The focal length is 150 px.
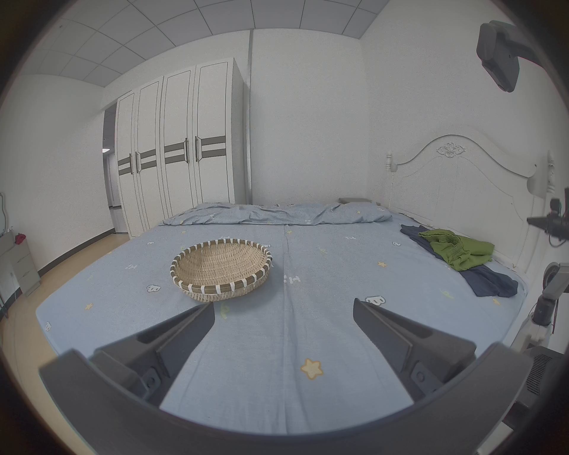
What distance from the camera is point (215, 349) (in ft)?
0.699

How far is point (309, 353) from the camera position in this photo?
0.219 m

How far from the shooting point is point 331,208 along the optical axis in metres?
1.028

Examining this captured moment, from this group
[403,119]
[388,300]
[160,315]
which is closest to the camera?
[160,315]

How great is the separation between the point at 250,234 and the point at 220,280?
1.176 feet

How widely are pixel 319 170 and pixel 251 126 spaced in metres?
0.999

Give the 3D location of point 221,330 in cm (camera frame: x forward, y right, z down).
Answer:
(25.6, -12.4, 20.4)

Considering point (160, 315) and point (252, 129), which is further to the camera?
point (252, 129)

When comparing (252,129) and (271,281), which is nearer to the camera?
(271,281)

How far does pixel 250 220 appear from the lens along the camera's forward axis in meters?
0.923

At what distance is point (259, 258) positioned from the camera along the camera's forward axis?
18.23 inches

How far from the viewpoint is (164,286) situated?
14.14 inches

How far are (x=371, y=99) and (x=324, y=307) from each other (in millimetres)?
2348

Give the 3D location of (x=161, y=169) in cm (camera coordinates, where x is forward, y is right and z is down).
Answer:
(125.3, -125.2, -59.9)

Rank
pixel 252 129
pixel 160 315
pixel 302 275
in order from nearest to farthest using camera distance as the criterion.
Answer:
pixel 160 315
pixel 302 275
pixel 252 129

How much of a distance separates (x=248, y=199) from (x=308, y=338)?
1.818 metres

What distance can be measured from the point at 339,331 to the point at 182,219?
109.3cm

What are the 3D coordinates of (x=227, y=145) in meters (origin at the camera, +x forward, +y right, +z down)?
(1.238, -0.512, -0.749)

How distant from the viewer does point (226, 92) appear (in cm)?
106.5

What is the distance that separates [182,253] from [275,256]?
1.004 ft

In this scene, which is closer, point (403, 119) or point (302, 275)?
point (302, 275)

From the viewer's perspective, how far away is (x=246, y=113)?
1.550m

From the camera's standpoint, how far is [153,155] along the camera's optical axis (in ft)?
3.921
